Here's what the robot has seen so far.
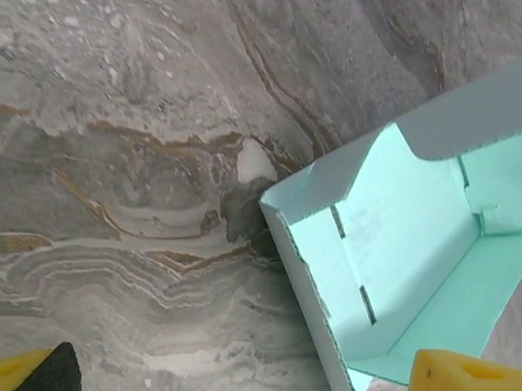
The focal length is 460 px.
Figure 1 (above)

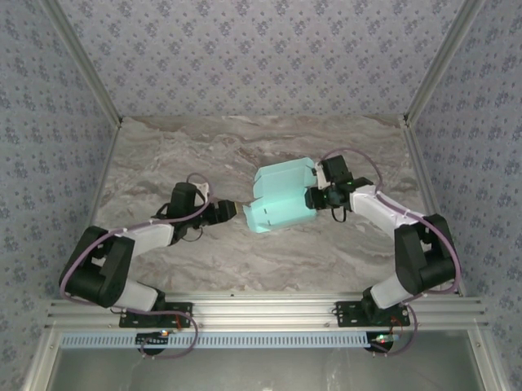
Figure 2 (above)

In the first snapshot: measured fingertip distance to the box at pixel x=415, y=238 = 18.6cm
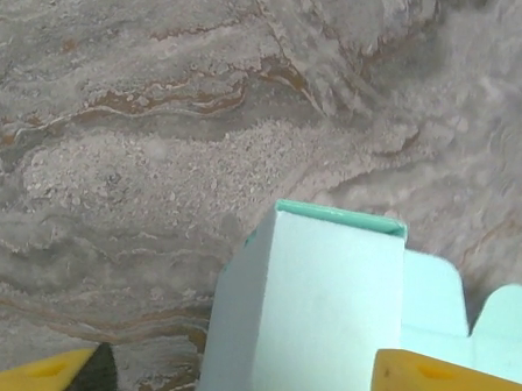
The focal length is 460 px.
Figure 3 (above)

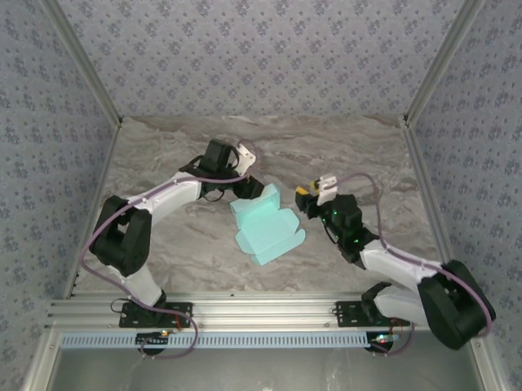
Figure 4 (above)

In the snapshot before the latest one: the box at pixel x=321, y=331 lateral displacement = 2.1cm right
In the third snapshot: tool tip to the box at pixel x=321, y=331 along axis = 2.4cm
